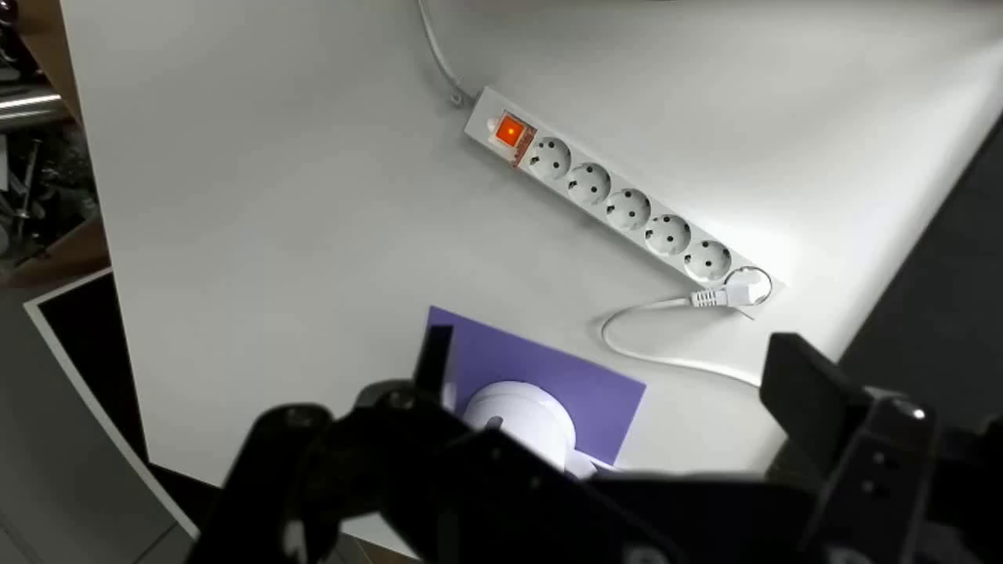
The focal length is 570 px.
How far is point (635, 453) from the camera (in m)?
0.670
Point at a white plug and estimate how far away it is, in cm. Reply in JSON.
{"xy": [747, 287], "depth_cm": 50.3}
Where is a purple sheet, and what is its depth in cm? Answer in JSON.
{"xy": [579, 383], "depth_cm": 65.0}
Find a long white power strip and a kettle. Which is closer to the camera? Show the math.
Long white power strip: at (610, 194), depth ~ 52.0 cm
Kettle: at (523, 416), depth ~ 62.2 cm
Compare the depths: 52.0 < 62.2
Answer: long white power strip
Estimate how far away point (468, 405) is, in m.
0.705
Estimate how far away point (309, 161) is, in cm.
63.8
